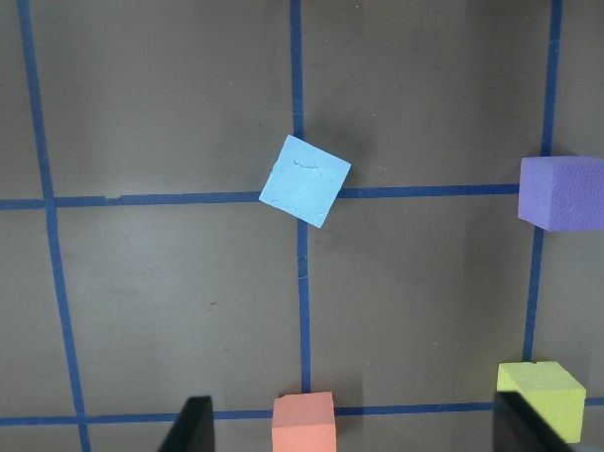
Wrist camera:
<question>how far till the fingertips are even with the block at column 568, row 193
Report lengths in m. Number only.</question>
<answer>0.235</answer>
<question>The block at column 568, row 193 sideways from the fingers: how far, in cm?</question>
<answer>20.1 to the right</answer>
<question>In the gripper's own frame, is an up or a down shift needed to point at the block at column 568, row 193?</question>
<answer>up</answer>
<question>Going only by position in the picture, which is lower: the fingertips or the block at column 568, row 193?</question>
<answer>the fingertips</answer>
